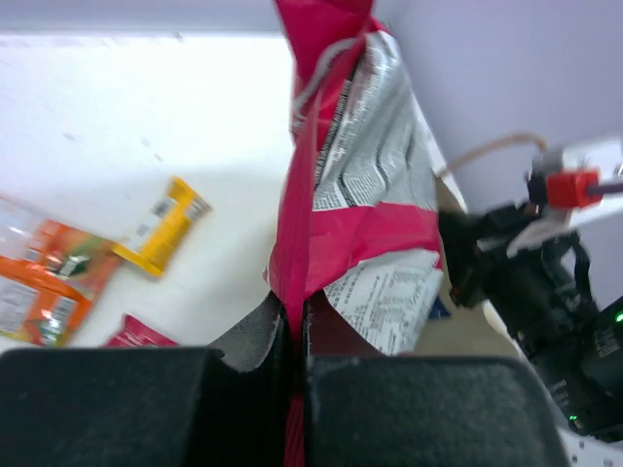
Who's farther from the camera here, the surface at [203, 26] or the surface at [583, 394]? -> the surface at [203, 26]
Depth reading at the surface at [145, 61]? -> ~56.2cm
Let me know the depth of the surface at [2, 193]. -> ~43.7cm
How much farther from the camera is the surface at [96, 261] than the surface at [567, 292]? -> ~18.8cm
